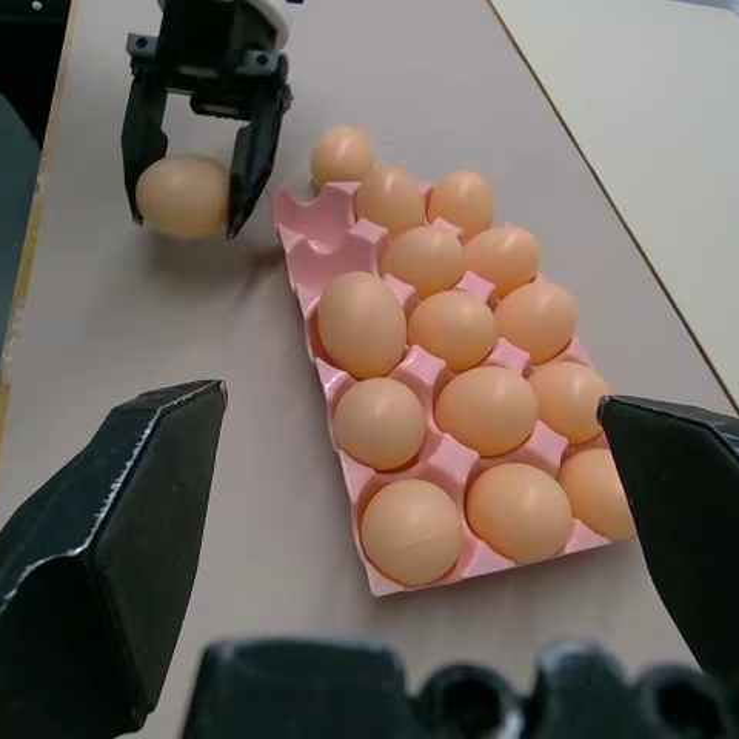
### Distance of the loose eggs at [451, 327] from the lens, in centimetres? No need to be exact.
I'd say 28 cm.

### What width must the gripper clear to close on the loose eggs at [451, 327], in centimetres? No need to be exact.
It's about 4 cm across.

